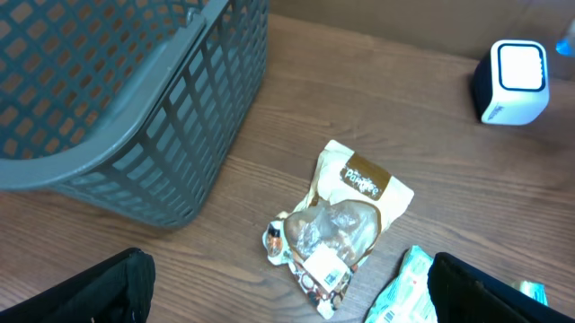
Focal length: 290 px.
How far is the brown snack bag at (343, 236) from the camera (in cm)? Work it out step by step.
True size ≈ 12.0 cm
Edge pixels: (299, 204), (368, 254)
Size in the image = √((368 − 299)² + (254 − 204)²) = 85 px
Depth = focal length × true size ÷ size in the image = 290 × 12.0 ÷ 85 = 40.9 cm
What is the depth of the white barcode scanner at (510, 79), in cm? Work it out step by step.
True size ≈ 14.2 cm
Edge pixels: (510, 39), (510, 124)
Size in the image = 124 − 39 = 85 px
Depth = focal length × true size ÷ size in the image = 290 × 14.2 ÷ 85 = 48.4 cm
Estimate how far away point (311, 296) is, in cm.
37.5
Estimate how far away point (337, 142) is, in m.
0.504
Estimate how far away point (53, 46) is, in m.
0.393
